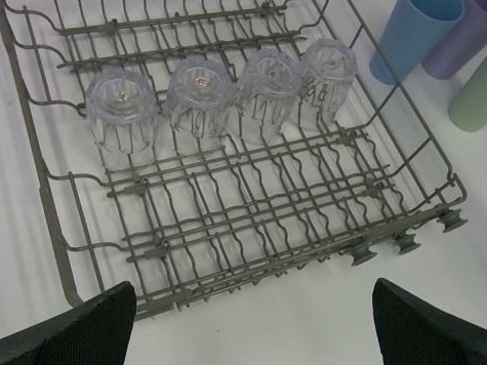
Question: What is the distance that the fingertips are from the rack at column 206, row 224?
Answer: 32.8 cm

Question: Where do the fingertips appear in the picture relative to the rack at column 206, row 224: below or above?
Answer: below

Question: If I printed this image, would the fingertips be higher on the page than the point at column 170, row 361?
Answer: yes

